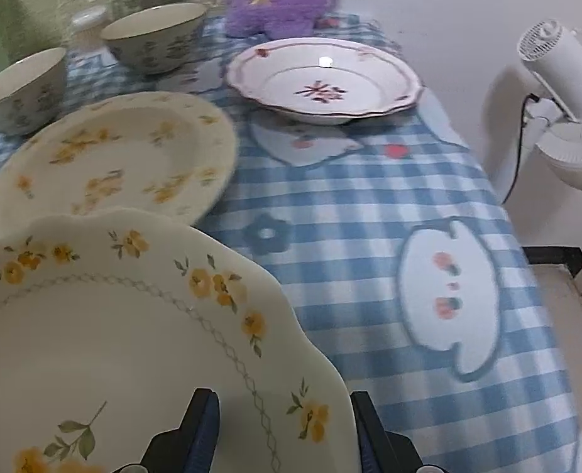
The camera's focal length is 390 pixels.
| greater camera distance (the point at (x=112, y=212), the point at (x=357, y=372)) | point at (x=357, y=372) |
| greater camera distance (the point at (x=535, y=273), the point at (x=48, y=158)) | point at (x=535, y=273) |
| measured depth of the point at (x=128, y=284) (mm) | 144 |
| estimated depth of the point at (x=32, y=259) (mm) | 143 |
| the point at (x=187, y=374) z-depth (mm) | 125 |
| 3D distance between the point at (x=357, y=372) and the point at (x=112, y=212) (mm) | 137 |
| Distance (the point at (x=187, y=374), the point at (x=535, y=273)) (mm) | 1305 |
